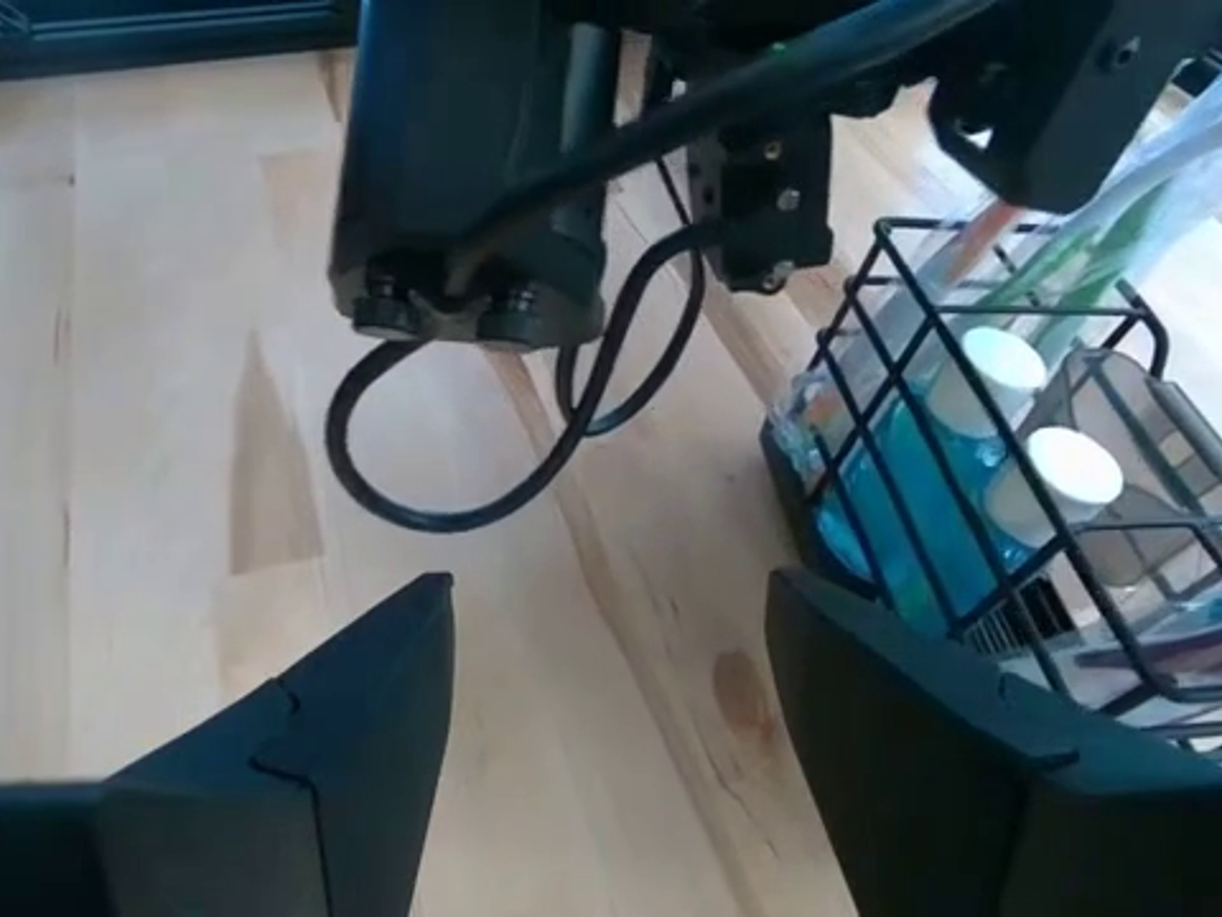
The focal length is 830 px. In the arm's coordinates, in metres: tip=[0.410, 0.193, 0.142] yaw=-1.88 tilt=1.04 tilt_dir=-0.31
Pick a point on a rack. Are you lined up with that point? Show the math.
Rack: pixel (1167, 548)
Where the gripper would land if lowered vertically: (585, 867)
Error right in the picture ≈ 0.154 m
Error up in the picture ≈ 0.062 m
Picture right, in the arm's axes = (cos(yaw), sin(yaw)) = (cos(-1.88), sin(-1.88)) = (-0.304, -0.953)
Picture up, in the arm's axes = (-sin(yaw), cos(yaw)) = (0.953, -0.304)
Move = error right × picture right + error up × picture up = 0.154 × (-0.304, -0.953) + 0.062 × (0.953, -0.304) = (0.012, -0.166) m
Target = tip + move = (0.410, 0.193) + (0.012, -0.166) = (0.422, 0.027) m
Distance to move = √(0.012² + (-0.166)²) = 0.166 m
Lined up (within 0.02 m)? 0.166 ≥ 0.02, so no
